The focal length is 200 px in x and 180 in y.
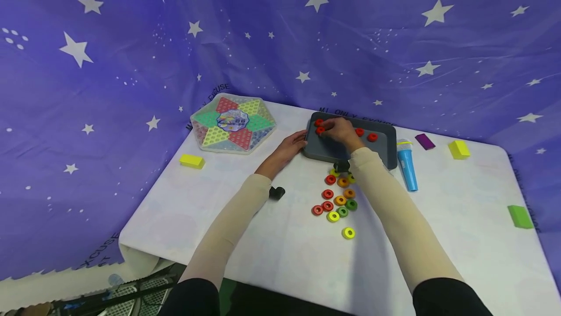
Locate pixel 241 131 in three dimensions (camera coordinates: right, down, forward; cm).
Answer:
(-12.3, -9.5, 64.3)

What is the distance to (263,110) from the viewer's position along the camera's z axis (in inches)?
27.27

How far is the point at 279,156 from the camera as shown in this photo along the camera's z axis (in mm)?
517

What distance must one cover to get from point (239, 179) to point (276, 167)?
0.127 m

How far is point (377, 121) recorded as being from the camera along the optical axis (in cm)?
69.6

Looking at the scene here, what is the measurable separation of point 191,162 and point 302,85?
1.429 ft

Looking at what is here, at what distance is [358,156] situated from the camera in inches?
18.41

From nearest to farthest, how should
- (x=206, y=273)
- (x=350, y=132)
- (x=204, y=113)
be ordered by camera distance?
(x=206, y=273)
(x=350, y=132)
(x=204, y=113)

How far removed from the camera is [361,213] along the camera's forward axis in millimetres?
517

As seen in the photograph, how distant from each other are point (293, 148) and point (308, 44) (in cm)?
30.6

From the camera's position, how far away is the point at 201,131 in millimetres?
640

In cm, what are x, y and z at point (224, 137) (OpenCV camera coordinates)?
(-17.3, -7.3, 62.9)

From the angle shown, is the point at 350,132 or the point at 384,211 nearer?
the point at 384,211

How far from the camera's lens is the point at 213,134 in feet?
2.066

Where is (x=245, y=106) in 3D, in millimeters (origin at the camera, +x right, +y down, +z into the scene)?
(-120, -201, 699)

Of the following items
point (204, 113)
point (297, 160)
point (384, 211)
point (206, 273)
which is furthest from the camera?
point (204, 113)

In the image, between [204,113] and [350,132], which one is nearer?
[350,132]

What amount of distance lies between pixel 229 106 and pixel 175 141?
220 mm

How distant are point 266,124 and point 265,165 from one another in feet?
0.711

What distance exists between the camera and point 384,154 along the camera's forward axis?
621 mm

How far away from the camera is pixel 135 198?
50.9 centimetres

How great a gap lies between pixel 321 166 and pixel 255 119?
0.278m

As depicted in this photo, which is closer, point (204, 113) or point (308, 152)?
point (308, 152)
